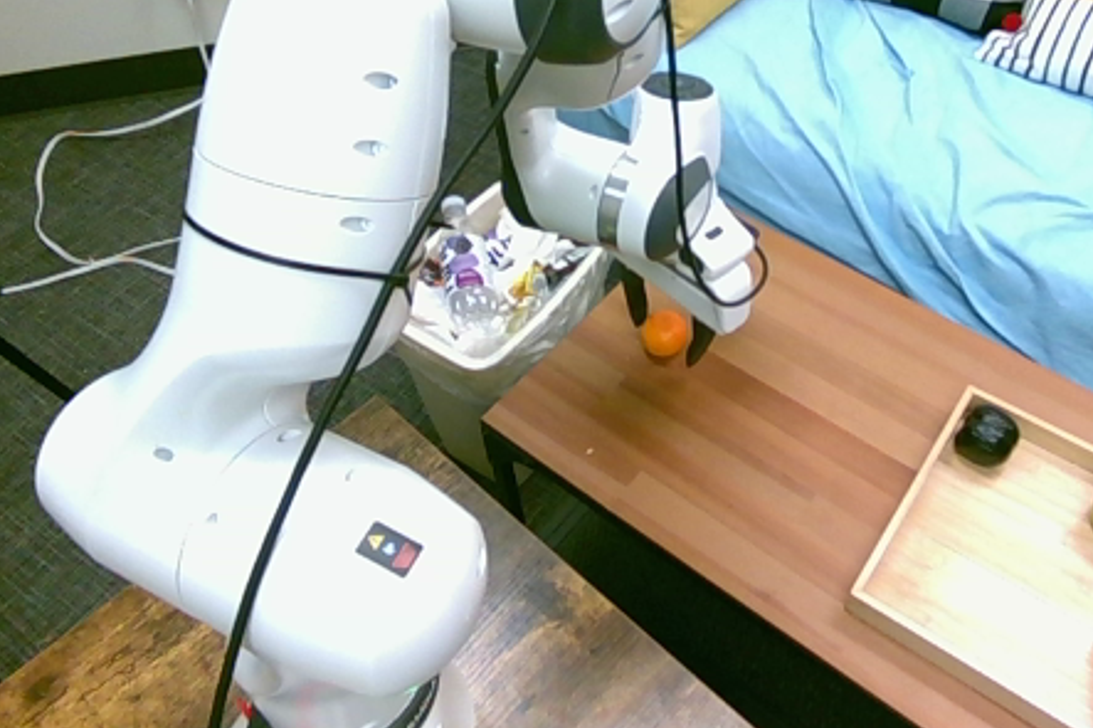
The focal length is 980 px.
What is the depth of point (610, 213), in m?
0.852
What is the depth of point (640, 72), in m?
0.662
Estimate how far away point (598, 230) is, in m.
0.867
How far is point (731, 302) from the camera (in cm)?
97.6
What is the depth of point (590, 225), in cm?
86.6
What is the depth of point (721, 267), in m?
0.950
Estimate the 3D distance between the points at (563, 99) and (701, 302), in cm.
35.9
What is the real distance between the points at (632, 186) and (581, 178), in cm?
4.8
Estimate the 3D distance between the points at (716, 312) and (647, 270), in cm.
10.4
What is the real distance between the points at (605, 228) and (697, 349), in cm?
26.1
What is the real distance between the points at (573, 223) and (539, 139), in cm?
9.4
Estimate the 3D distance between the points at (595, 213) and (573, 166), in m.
0.046
